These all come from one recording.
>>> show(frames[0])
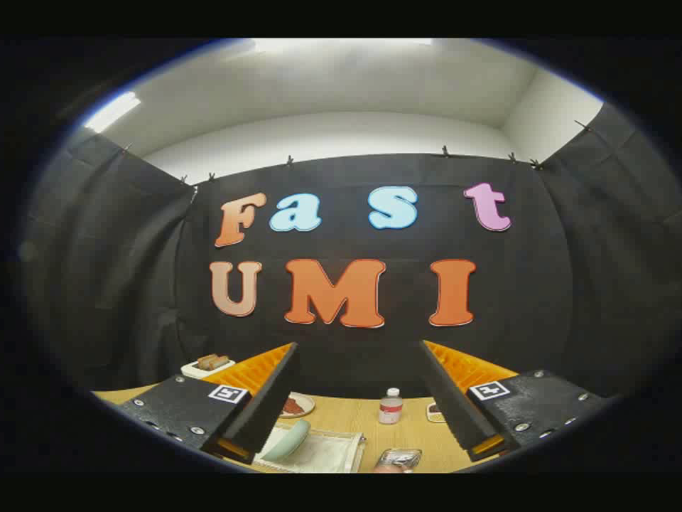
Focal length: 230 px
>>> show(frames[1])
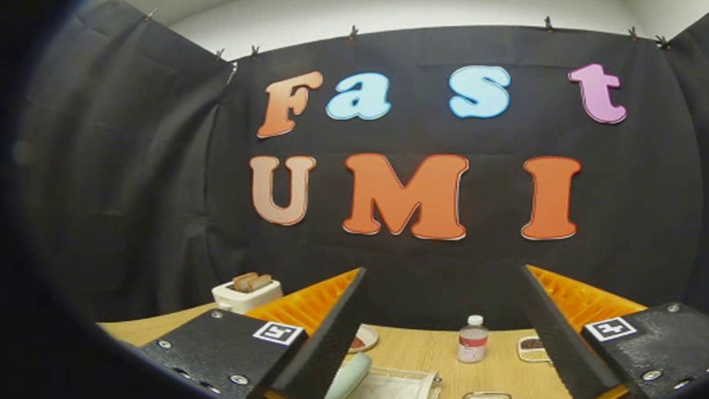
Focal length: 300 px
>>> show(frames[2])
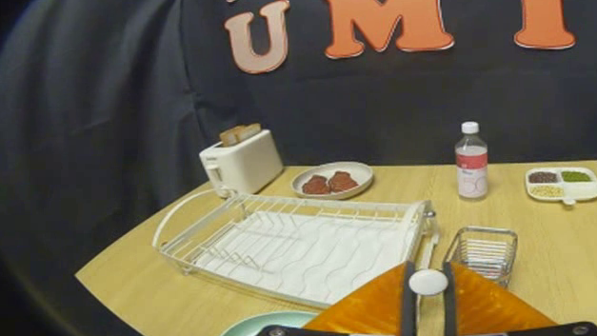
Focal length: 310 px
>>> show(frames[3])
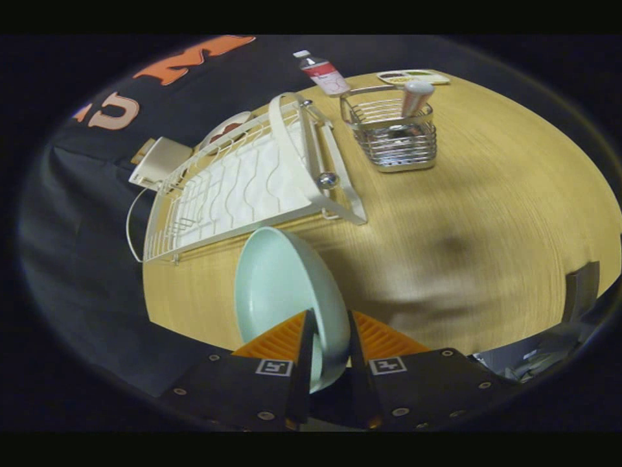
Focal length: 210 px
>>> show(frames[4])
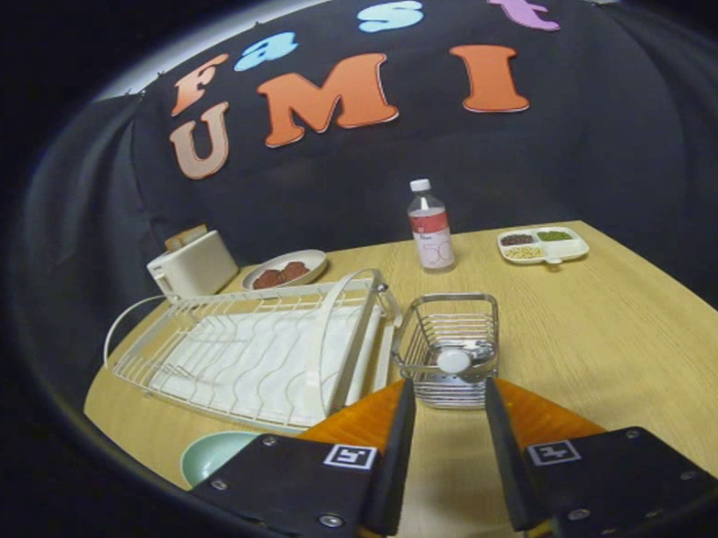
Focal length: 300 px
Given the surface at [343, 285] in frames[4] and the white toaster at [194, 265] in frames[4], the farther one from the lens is the white toaster at [194, 265] in frames[4].
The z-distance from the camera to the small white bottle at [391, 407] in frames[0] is 0.536 metres.
